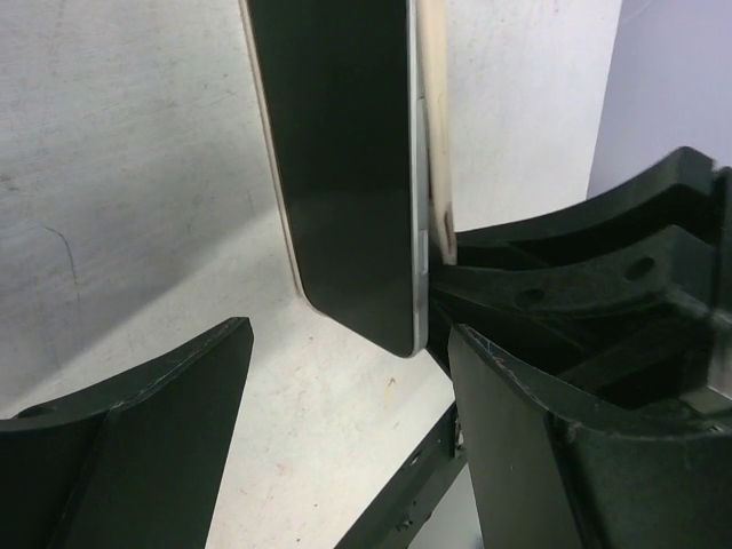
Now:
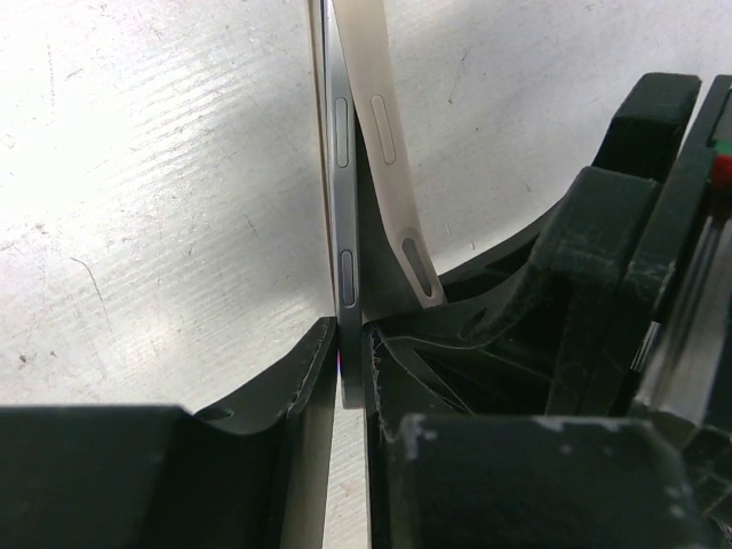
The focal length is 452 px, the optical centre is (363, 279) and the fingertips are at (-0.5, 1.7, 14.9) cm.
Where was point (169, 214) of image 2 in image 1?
[176, 180]
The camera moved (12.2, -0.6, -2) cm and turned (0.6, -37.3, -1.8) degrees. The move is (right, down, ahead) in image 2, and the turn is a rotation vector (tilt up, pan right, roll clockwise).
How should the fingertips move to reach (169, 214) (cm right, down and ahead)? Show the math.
In image 1: (176, 180)
Lens distortion: small
With the camera's turn undone = (176, 180) rotated by (-0.6, 37.3, 1.8) degrees = (486, 188)
Disparity in x = 486 - 169 = 317 px
Pixels from centre = 486 - 363 = 123 px
Depth = (focal length * move right - pixels from centre * move ahead) / disparity = (452 * 12.2 - 123 * (-2)) / 317 = (5514.4 - (-246)) / 317 = 5760.4 / 317 = 18.2 cm
Right of the camera = (x - centre x) * depth / focal length = (169 - 363) * 18.2 / 452 = -7.8 cm
Down from the camera = (y - centre y) * depth / focal length = (214 - 279) * 18.2 / 452 = -2.6 cm
From the fingertips = (right, down, depth) - fingertips = (-7.8, -2.6, 18.2) - (-0.5, 1.7, 14.9) = (-7.3, -4.3, 3.3) cm
Would closing now pinch that exact spot? no
